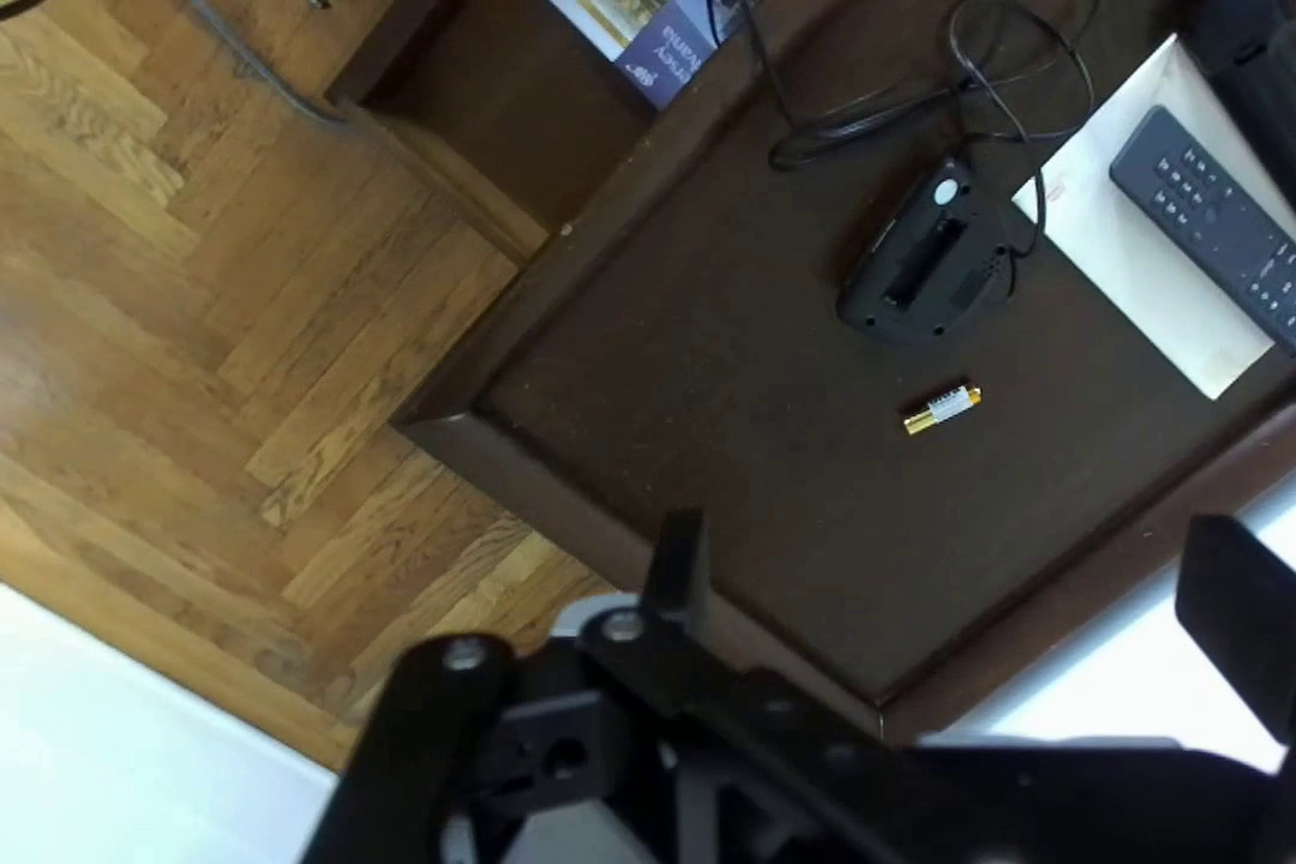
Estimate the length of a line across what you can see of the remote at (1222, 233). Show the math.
Physical size ≈ 4.6 cm
Opposite edges: (1194, 262), (1255, 201)
Apparent size = √((1255 − 1194)² + (262 − 201)²) = 86 px
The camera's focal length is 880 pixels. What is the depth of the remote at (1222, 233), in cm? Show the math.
Depth = focal length × physical size ÷ apparent size = 880 × 4.6 ÷ 86 = 47.1 cm
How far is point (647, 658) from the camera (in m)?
0.108
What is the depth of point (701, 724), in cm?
9.0
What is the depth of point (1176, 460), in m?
0.576
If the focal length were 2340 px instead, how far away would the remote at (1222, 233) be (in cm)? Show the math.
Depth = focal length × physical size ÷ apparent size = 2340 × 4.6 ÷ 86 = 125.2 cm
